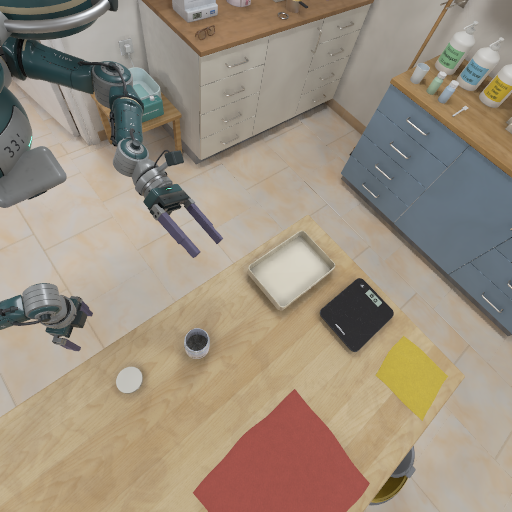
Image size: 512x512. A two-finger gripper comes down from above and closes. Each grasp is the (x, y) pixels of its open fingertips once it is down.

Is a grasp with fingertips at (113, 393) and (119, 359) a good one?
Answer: No

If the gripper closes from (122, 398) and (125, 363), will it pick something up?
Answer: Yes

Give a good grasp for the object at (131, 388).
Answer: [[128, 363], [131, 396]]

